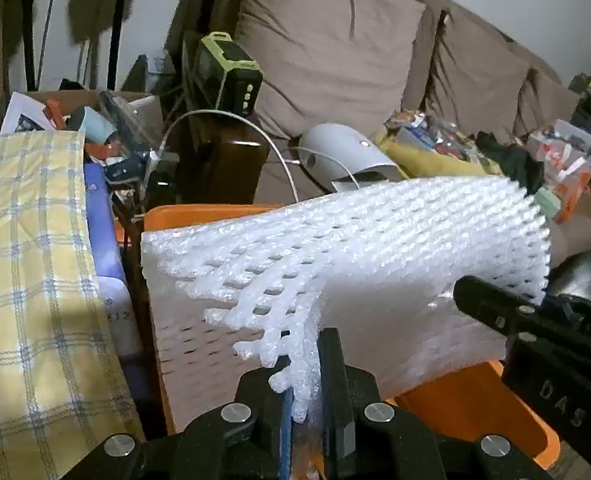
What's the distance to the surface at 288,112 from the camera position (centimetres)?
Roughly 83.7cm.
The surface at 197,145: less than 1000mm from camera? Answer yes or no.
yes
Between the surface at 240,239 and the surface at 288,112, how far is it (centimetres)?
Close to 76.9cm.
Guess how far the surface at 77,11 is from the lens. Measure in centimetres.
It's roughly 78.5cm from the lens.
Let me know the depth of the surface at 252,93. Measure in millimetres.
Roughly 502mm.
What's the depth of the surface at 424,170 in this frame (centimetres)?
Roughly 89.2cm from the viewpoint.
